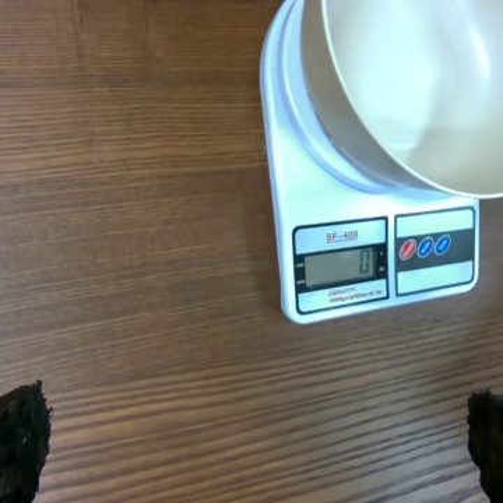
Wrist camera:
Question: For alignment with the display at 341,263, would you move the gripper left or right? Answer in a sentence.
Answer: The display at 341,263 lies to the gripper's right.

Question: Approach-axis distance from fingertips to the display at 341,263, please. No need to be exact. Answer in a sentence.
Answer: Ignoring sideways offset, the display at 341,263 is ahead of the fingertips along the approach axis by 18 centimeters.

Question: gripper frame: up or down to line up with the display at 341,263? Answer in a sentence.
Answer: To aim directly at the display at 341,263, the end effector must shift, in its own frame, down.

